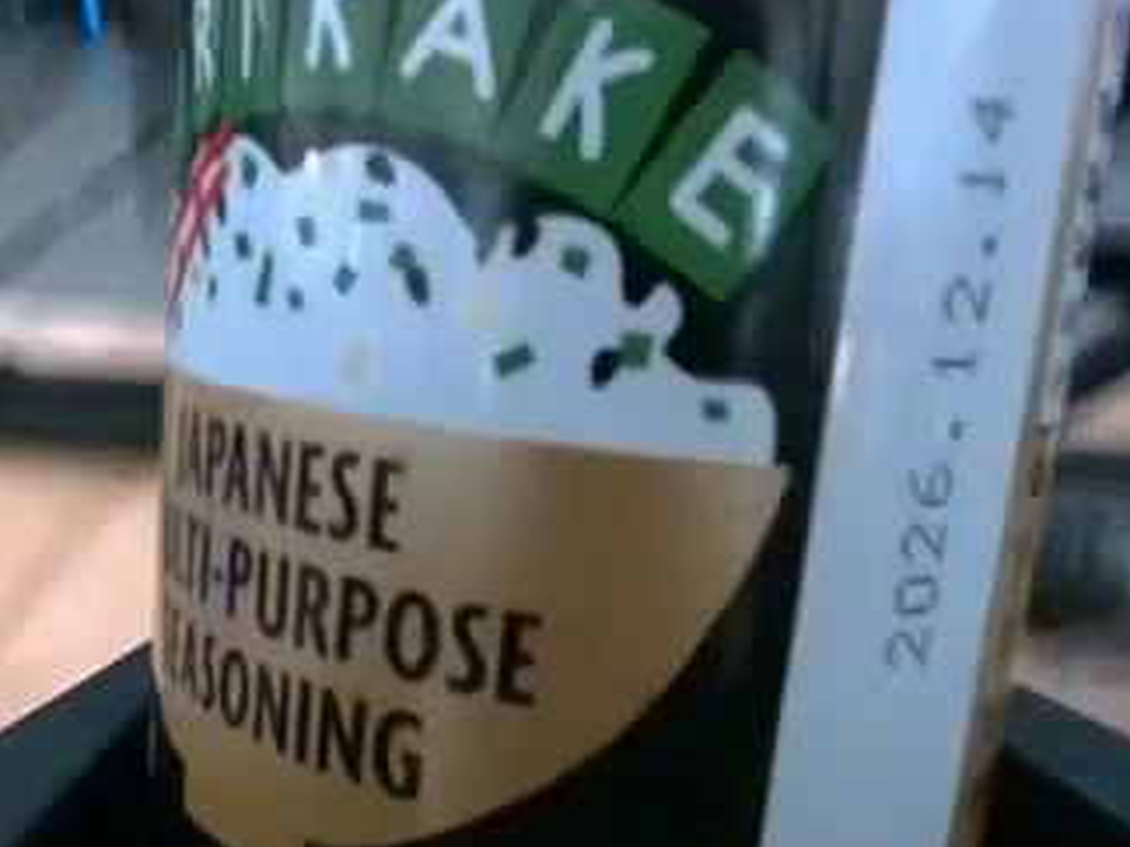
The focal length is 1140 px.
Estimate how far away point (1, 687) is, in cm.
40.1
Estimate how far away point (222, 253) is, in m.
0.066
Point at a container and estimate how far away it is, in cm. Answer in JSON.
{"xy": [648, 89], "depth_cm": 5.5}
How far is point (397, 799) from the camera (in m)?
0.062
